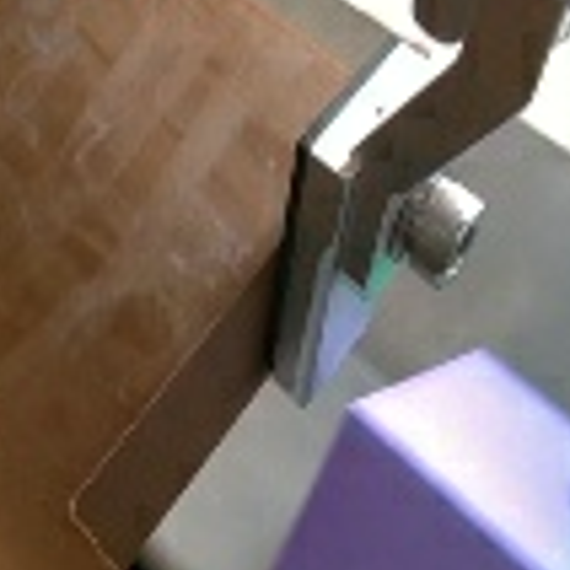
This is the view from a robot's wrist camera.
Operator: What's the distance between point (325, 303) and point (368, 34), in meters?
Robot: 0.485
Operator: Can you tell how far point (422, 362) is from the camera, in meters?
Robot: 0.541
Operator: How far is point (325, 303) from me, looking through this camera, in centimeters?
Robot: 11.6
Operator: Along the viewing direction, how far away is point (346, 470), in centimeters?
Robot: 24.9
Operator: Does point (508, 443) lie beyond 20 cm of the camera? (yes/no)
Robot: Yes
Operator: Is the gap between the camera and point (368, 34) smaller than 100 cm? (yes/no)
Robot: Yes
